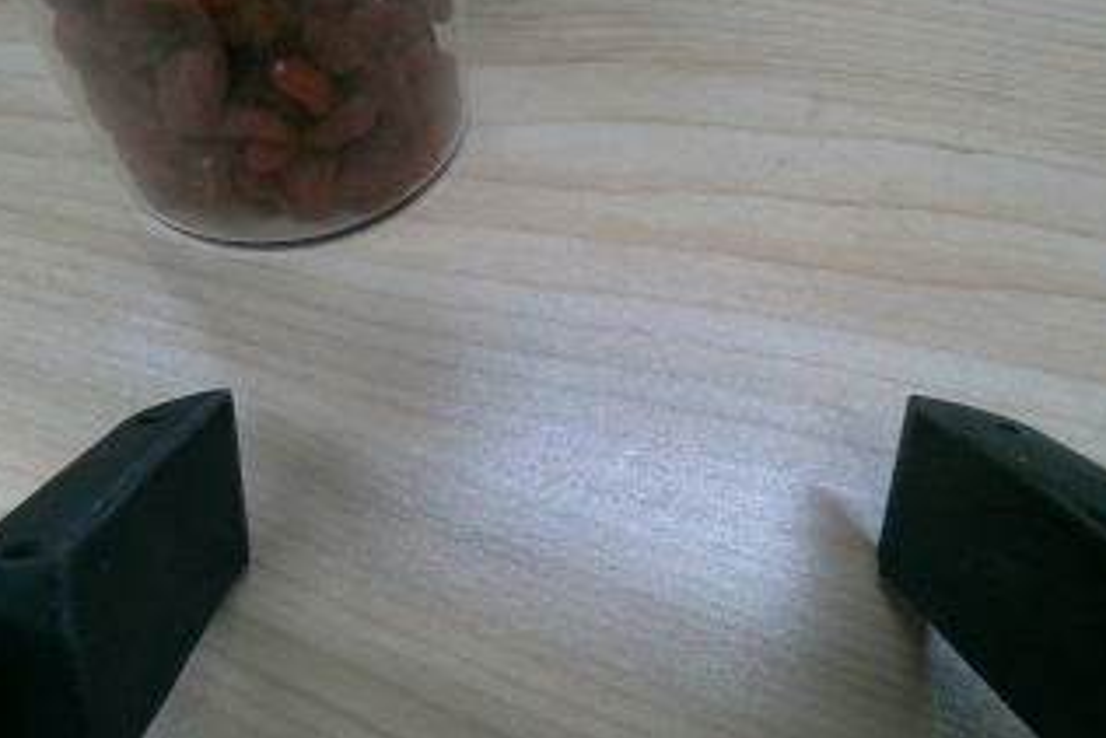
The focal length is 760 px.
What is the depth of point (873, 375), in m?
0.112
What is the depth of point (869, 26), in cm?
15.0
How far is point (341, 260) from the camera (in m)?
0.122
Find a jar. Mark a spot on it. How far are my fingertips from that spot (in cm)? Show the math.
Where the fingertips would meet: pixel (555, 421), depth: about 11.2 cm
Jar: pixel (264, 78), depth: about 9.9 cm
Ahead = object depth - fingertip depth = 9.9 - 11.2 = -1.3 cm
Right of the fingertips: about -3.9 cm
Down from the fingertips: about -4.6 cm
Distance = sqrt(ahead^2 + right^2 + down^2) = sqrt((-1.3)^2 + (-3.9)^2 + (-4.6)^2) = 6.2 cm
